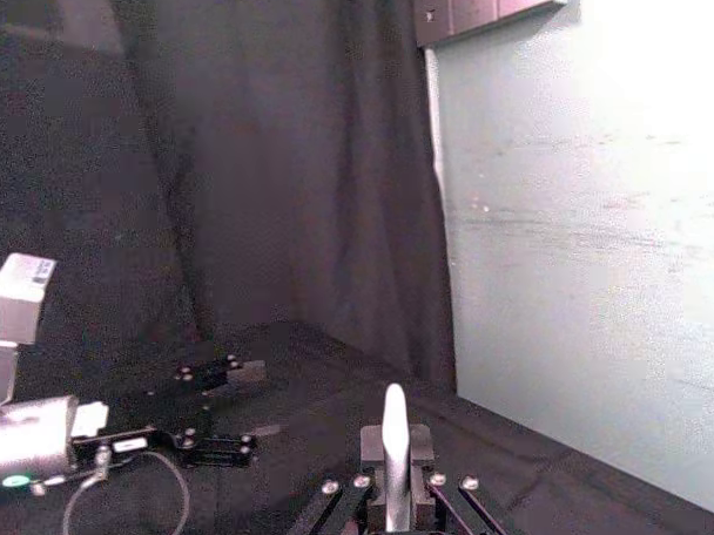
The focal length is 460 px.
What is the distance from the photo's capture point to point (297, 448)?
0.507 m

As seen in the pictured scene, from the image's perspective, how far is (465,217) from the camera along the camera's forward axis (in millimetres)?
885

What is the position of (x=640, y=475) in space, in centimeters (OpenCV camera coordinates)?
(45.0, 33.1, 72.1)

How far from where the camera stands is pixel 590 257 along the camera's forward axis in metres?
0.704

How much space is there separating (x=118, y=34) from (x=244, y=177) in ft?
0.917

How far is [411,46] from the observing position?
826 millimetres

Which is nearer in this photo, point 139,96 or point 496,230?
point 139,96

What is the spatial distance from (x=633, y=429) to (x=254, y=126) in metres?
0.796

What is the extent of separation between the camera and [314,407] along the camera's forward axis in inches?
23.12

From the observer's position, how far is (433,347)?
944 mm

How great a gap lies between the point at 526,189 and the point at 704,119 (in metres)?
0.260

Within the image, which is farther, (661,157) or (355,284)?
(355,284)

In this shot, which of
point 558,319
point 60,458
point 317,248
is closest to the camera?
point 60,458

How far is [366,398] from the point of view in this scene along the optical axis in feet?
1.946

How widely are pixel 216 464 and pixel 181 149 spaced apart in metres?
0.563

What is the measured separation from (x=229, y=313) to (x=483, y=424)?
53.3cm

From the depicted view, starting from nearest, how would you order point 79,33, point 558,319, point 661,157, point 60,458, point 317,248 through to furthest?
point 60,458
point 661,157
point 79,33
point 558,319
point 317,248

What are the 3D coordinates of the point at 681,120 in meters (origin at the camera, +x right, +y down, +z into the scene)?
(0.409, -0.186, 0.570)

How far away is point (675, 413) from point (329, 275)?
61.1 centimetres

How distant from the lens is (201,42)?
29.07 inches

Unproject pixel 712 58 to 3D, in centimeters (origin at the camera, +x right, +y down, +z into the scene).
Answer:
(41.7, -24.6, 53.2)

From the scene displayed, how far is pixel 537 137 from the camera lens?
0.728m

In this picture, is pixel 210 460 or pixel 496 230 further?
pixel 496 230
